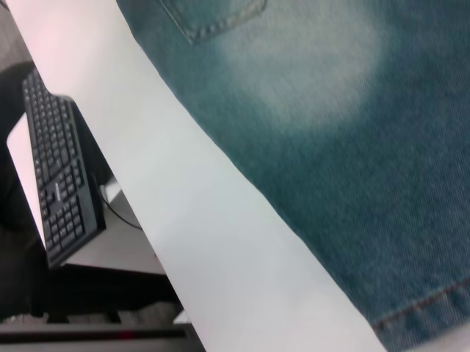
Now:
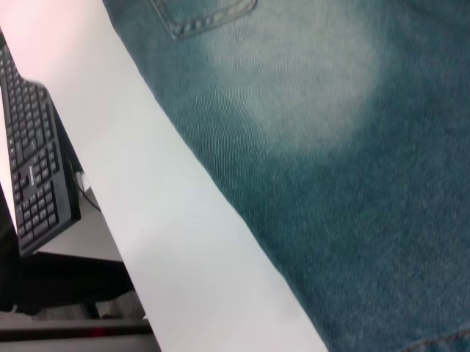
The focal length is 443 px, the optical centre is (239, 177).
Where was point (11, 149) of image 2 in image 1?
[37, 169]
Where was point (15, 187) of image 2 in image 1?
[42, 203]
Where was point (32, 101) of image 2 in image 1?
[56, 123]
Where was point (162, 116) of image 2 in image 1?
[183, 111]
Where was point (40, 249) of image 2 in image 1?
[67, 261]
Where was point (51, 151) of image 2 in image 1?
[76, 167]
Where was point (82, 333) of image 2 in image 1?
[112, 337]
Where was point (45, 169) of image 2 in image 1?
[71, 185]
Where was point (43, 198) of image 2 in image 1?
[70, 211]
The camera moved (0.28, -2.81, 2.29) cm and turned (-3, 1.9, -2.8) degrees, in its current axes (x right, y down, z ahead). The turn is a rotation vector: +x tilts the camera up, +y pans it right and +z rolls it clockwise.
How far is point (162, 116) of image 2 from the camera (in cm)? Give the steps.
Same point in image 1: (183, 111)
Lens distortion: small
With the camera's turn undone = (183, 111) rotated by (3, -1.9, 2.8) degrees = (171, 84)
Shift in y = 84 - 116 = -32 px
Pixels from centre = 84 - 177 = -93 px
Depth = (focal length × move down - pixels from centre × move ahead) / shift = (443 × (-2.81) - (-93) × 2.29) / (-32) = (-1244.83 - (-212.97)) / (-32) = -1031.86 / (-32) = 32.2 cm
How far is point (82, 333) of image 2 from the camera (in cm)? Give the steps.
Same point in image 1: (112, 337)
Lens distortion: small
With the camera's turn undone = (112, 337) rotated by (3, -1.9, 2.8) degrees = (91, 306)
Shift in y = 306 - 333 = -27 px
Pixels from centre = 306 - 177 = 129 px
Depth = (focal length × move down - pixels from centre × move ahead) / shift = (443 × (-2.81) - 129 × 2.29) / (-27) = (-1244.83 - 295.41) / (-27) = -1540.24 / (-27) = 57.0 cm
